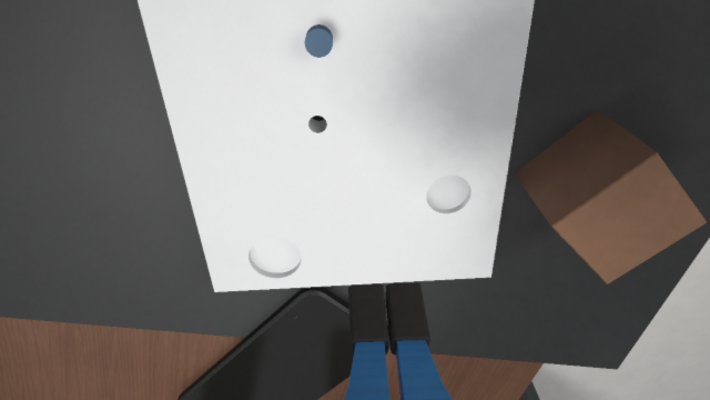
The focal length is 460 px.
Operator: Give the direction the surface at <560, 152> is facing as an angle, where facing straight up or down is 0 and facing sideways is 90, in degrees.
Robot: 90
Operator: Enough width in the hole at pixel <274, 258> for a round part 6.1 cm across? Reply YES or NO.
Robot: NO.
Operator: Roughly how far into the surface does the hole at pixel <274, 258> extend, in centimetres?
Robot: 0.4
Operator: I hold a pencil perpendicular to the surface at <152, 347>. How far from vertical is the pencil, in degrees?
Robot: 0
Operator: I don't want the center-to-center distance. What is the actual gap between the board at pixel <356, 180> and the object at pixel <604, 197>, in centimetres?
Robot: 0.9
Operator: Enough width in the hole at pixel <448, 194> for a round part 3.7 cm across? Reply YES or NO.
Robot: NO.
